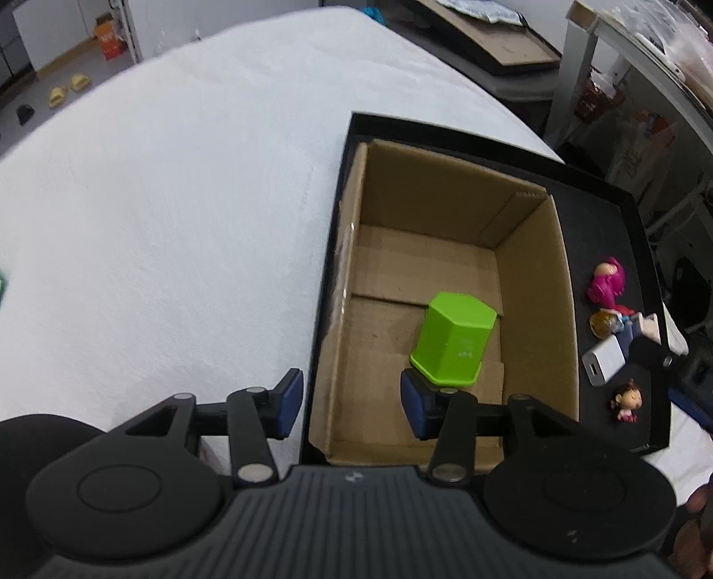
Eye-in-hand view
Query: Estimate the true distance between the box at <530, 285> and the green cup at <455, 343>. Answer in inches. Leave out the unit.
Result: 3.3
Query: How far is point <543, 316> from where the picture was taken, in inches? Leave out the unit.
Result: 8.1
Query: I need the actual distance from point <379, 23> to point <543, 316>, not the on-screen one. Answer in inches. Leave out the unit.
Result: 23.5
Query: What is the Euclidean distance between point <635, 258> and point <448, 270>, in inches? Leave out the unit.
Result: 11.9
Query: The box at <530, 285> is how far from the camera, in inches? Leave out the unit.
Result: 8.8
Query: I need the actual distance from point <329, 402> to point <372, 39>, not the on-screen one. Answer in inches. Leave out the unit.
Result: 22.5
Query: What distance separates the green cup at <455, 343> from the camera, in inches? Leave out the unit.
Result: 7.9
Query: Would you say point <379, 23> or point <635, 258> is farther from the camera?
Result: point <379, 23>
